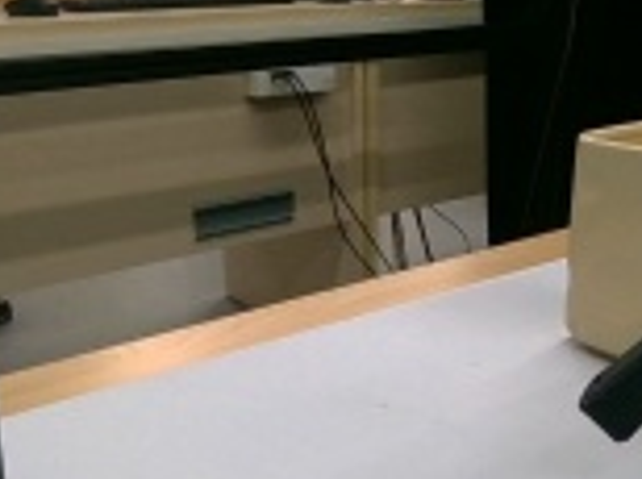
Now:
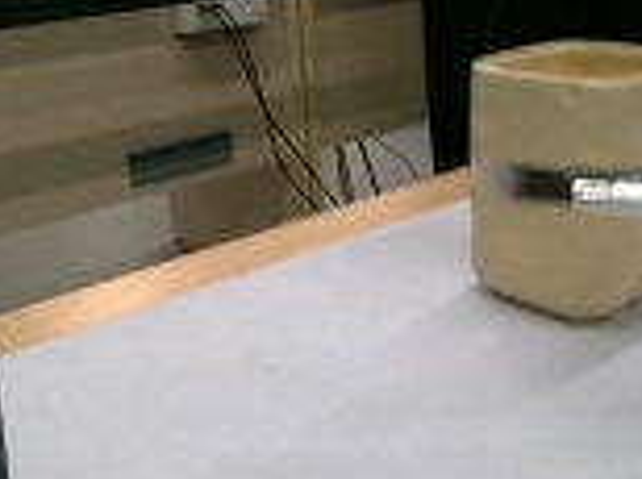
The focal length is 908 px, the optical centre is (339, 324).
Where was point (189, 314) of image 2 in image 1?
[298, 353]
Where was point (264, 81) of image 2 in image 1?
[329, 146]
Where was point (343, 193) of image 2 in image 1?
[398, 258]
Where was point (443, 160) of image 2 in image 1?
[500, 230]
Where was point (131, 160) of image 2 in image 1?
[197, 215]
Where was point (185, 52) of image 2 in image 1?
[255, 115]
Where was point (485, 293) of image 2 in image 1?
[577, 348]
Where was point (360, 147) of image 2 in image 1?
[415, 214]
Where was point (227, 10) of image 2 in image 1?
[298, 77]
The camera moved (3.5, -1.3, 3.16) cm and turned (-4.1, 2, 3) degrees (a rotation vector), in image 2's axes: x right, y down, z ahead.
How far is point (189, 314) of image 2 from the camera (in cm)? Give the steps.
In image 1: (298, 353)
Lens distortion: small
With the camera's turn undone = (298, 353) rotated by (4.1, -2, -3) degrees = (266, 291)
Disparity in x = 266 − 189 = 77 px
Pixels from centre = 266 − 339 = -73 px
Depth = (focal length × move right − pixels from centre × move ahead) / disparity = (908 × 3.5 − (-73) × 3.16) / 77 = (3178 − (-230.68)) / 77 = 3408.68 / 77 = 44.3 cm
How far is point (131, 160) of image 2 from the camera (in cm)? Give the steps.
In image 1: (197, 215)
Lens distortion: small
With the camera's turn undone = (197, 215) rotated by (4.1, -2, -3) degrees = (155, 156)
Disparity in x = 155 − 131 = 24 px
Pixels from centre = 155 − 339 = -184 px
Depth = (focal length × move right − pixels from centre × move ahead) / disparity = (908 × 3.5 − (-184) × 3.16) / 24 = (3178 − (-581.44)) / 24 = 3759.44 / 24 = 156.6 cm
